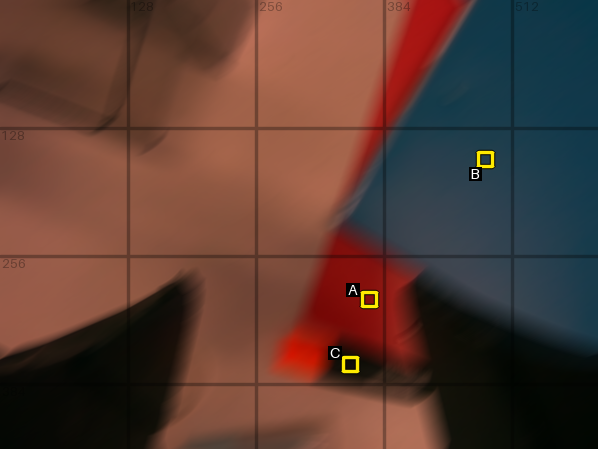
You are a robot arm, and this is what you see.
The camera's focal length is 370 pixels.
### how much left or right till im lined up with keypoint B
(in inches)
4.9 to the right

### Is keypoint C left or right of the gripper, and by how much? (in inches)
1.3 to the right

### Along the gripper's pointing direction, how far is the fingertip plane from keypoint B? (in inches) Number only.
4.5

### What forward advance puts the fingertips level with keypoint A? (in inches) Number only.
2.1

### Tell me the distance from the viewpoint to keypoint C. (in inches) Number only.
9.8

